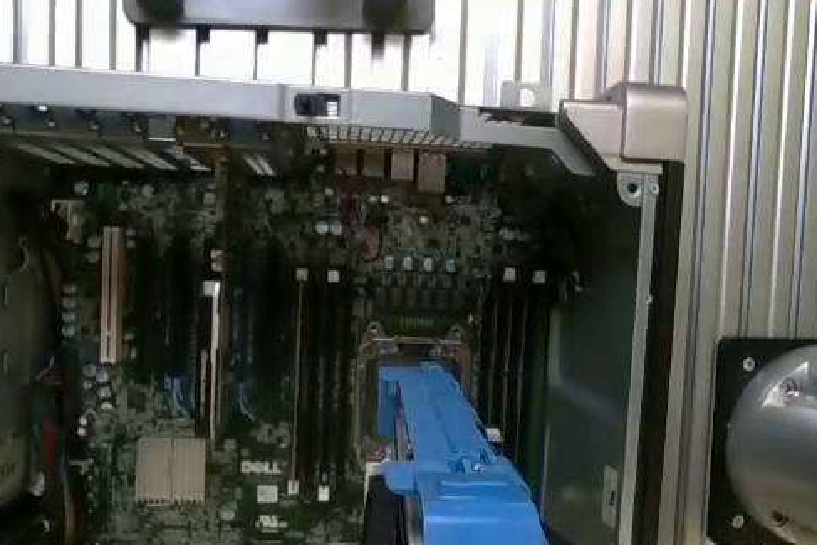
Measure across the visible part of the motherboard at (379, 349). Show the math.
Real size ≈ 30.9 cm
Endpoints: (80, 388), (546, 328)
Apparent size = sqrt((546 - 80)^2 + (388 - 328)^2) = 470 px
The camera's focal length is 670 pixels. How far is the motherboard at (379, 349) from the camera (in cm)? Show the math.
Depth = focal length * real size / apparent size = 670 * 30.9 / 470 = 44.0 cm
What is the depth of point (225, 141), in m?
0.320
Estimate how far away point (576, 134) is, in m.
0.304
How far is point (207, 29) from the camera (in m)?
0.444
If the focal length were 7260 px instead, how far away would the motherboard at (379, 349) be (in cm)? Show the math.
Depth = focal length * real size / apparent size = 7260 * 30.9 / 470 = 477.3 cm
